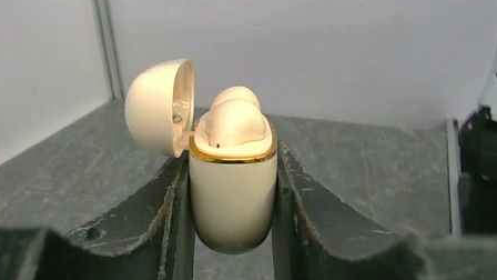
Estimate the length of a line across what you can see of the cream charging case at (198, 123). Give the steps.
True size ≈ 5.1 cm
Edge pixels: (160, 65), (269, 230)
Size in pixels = √((269 − 160)² + (230 − 65)²) = 198 px
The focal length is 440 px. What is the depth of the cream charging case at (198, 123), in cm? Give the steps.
Distance = focal length × true size ÷ size in pixels = 440 × 5.1 ÷ 198 = 11.3 cm
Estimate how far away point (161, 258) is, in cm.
7.1
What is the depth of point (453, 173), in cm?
62.8
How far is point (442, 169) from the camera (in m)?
0.64
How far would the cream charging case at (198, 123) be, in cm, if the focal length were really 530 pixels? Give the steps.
Distance = focal length × true size ÷ size in pixels = 530 × 5.1 ÷ 198 = 13.7 cm
